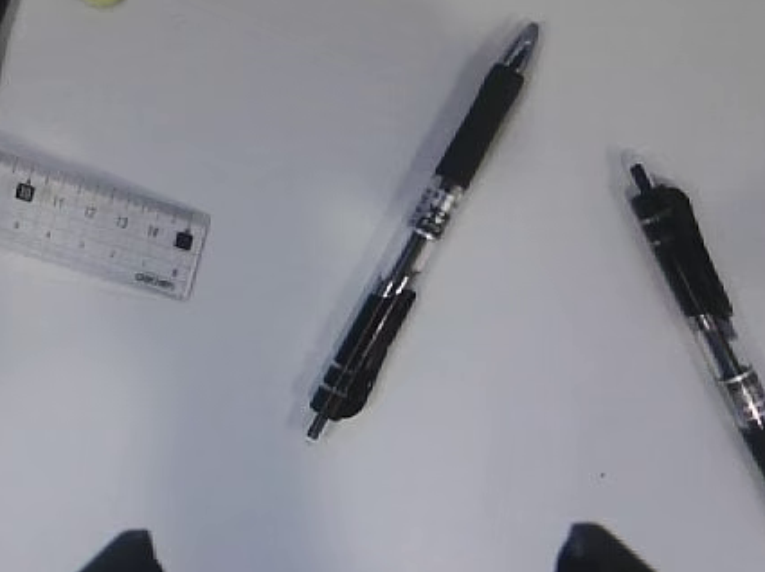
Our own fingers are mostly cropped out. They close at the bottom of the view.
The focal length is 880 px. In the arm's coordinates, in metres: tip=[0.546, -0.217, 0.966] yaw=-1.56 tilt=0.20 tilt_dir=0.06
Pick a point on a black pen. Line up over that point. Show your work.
Black pen: at (351, 373)
Where the gripper would land: (348, 332)
Error right in the picture ≈ 0.002 m
Error up in the picture ≈ -0.012 m
Picture right, in the arm's axes = (cos(yaw), sin(yaw)) = (cos(-1.56), sin(-1.56)) = (0.011, -1.000)
Picture up, in the arm's axes = (-sin(yaw), cos(yaw)) = (1.000, 0.011)
Move = error right × picture right + error up × picture up = 0.002 × (0.011, -1.000) + (-0.012) × (1.000, 0.011) = (-0.012, -0.002) m
New position = tip + move = (0.546, -0.217) + (-0.012, -0.002) = (0.534, -0.219) m
Length of the move = √((-0.012)² + (-0.002)²) = 0.012 m
Lined up before the move (within 0.02 m)? 0.012 < 0.02, so yes
